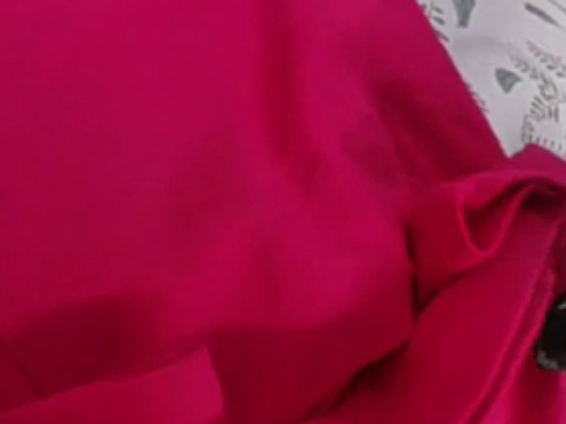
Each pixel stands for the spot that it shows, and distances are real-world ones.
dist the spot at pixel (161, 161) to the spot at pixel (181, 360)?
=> 5.0 cm
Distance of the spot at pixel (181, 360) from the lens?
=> 12.3 cm
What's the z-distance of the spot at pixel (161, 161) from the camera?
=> 15.4 cm
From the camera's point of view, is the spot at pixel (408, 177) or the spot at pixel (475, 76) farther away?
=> The spot at pixel (475, 76)
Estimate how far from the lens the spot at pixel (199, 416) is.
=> 12.4 cm
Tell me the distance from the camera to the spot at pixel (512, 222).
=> 17.7 cm
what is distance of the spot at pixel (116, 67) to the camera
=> 15.7 cm
